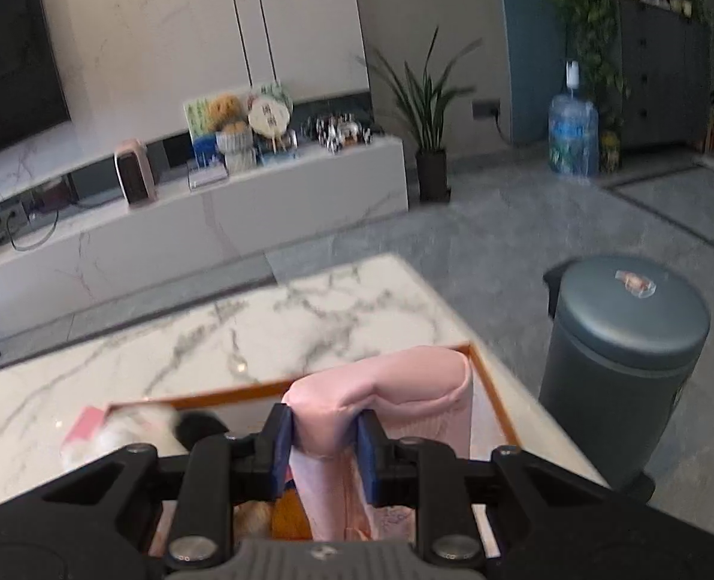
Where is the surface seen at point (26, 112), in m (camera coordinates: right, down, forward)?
(-1.215, -0.689, 1.245)

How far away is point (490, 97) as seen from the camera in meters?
2.076

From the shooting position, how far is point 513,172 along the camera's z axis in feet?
7.145

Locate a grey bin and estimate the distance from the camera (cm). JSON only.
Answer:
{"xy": [628, 352], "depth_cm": 49.6}

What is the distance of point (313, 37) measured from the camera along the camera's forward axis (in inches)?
64.82

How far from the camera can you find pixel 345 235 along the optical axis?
176.5 cm

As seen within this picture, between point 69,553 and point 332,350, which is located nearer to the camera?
point 69,553

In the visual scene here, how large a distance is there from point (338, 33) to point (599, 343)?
1661mm

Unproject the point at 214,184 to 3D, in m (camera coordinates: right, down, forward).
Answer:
(-0.515, -0.388, 1.556)

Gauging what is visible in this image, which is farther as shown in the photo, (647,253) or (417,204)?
(417,204)

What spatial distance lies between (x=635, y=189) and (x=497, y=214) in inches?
34.31

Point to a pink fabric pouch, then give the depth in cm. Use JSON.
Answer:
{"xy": [394, 394], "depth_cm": 13.7}

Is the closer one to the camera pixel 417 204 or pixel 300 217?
pixel 300 217

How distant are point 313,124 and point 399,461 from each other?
1889 millimetres

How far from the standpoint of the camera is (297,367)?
0.520 meters

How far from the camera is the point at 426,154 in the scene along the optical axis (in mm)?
1839

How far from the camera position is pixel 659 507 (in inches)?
25.55

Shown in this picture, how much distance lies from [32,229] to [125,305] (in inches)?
22.52

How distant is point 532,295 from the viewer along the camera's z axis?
1296 millimetres
